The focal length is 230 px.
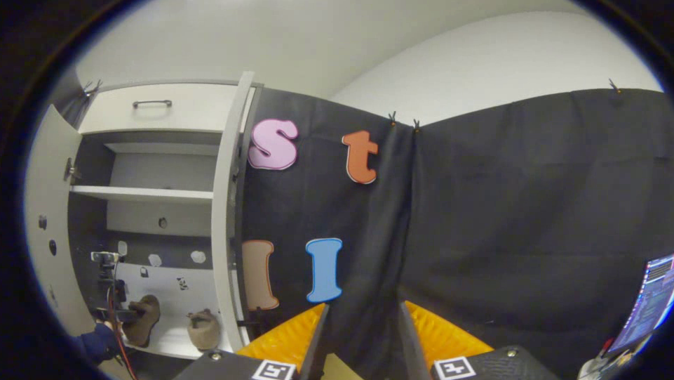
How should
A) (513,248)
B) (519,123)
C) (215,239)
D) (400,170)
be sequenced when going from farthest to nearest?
1. (400,170)
2. (519,123)
3. (513,248)
4. (215,239)

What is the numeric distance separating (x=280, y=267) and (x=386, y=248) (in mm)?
469

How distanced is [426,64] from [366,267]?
1877 mm

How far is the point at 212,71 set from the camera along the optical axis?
1982 millimetres

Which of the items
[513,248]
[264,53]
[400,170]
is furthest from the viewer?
[264,53]

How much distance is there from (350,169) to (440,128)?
0.566 meters

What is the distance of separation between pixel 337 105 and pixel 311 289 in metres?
0.936

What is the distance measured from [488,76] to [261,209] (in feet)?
5.136

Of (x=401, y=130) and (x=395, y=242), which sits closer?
(x=395, y=242)

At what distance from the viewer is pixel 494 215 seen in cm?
69.1

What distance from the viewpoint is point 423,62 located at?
63.22 inches

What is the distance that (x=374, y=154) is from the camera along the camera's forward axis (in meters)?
1.032

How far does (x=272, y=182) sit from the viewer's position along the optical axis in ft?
2.639

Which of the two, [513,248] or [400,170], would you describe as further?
[400,170]

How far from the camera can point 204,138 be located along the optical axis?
0.448 metres

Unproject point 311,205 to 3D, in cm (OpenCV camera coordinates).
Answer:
(-9.7, 6.6, 85.4)

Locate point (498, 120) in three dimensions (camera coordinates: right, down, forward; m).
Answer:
(0.709, -0.383, 0.786)

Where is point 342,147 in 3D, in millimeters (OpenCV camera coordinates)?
(22, -207, 961)

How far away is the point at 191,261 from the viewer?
591 millimetres

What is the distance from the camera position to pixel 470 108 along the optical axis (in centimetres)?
111.7

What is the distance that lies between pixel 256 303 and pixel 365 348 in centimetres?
62.1

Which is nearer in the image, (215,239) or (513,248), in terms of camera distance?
(215,239)

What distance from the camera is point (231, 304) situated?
0.633 feet
